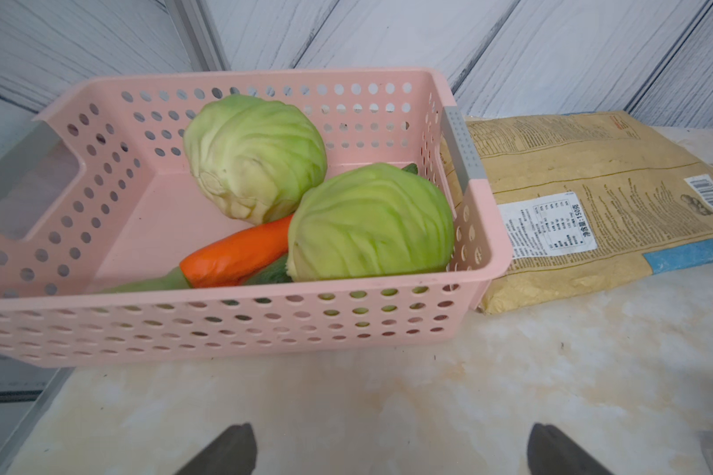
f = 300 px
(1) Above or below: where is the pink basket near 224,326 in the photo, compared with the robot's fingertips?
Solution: above
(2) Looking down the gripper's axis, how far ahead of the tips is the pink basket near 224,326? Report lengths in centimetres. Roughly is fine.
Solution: about 5cm
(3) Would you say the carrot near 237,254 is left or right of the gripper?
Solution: left
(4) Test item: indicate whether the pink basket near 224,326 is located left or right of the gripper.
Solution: left
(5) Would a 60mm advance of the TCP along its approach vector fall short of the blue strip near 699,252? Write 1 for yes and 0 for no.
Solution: 1
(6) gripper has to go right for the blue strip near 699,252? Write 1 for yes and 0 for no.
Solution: 1
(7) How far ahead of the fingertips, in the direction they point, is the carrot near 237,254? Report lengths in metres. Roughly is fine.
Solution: about 0.11m
